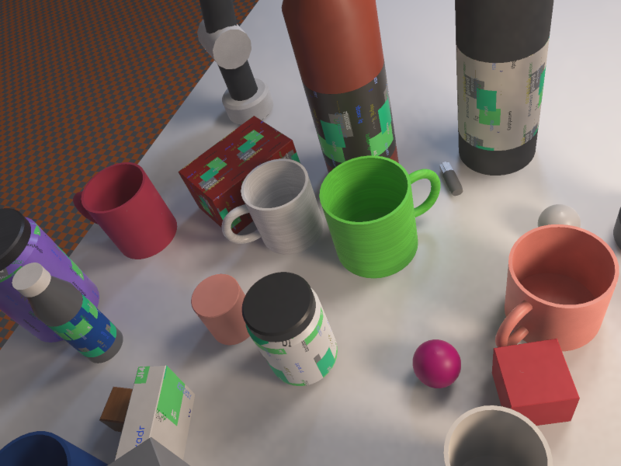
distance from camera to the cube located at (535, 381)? 0.436 m
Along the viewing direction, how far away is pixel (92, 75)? 2.382 m
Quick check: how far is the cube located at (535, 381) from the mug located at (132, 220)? 0.451 m
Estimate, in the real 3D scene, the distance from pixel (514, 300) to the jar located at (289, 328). 0.199 m
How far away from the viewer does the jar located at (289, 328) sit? 0.454 m
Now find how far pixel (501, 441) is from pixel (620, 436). 0.107 m
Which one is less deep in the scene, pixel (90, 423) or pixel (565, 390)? pixel (565, 390)
